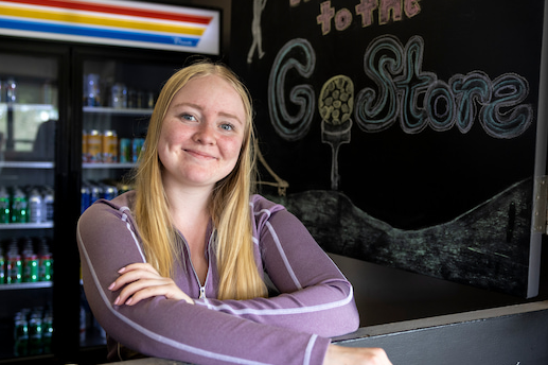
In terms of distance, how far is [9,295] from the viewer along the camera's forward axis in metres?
3.77

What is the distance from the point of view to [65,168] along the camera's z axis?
10.7 feet

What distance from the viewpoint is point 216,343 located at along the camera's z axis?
0.85 metres

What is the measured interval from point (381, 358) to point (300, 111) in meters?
1.29

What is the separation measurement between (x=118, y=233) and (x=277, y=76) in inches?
45.9

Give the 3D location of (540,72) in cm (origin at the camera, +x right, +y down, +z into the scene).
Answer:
(58, -24, 117)

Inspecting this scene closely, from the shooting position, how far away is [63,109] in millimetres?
3231

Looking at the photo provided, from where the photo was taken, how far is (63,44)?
10.5ft

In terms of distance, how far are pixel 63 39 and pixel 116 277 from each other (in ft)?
8.35

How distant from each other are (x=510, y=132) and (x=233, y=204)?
70 cm

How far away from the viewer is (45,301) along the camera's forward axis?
12.6 feet

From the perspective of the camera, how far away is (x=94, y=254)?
1.14 m

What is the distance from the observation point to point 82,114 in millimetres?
3277

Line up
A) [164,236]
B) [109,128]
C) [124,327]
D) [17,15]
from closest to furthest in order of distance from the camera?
[124,327], [164,236], [17,15], [109,128]

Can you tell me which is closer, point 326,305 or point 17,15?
point 326,305

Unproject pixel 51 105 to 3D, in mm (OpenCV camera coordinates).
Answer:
(-1428, -494, 3523)

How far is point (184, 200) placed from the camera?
1.44 meters

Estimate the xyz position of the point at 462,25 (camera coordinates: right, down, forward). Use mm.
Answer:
(480, -398, 1360)

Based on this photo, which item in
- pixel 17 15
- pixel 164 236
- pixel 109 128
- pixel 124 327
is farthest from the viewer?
pixel 109 128

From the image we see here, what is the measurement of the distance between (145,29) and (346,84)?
1.97 metres

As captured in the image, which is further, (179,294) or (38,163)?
(38,163)

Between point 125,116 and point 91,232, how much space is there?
278 centimetres
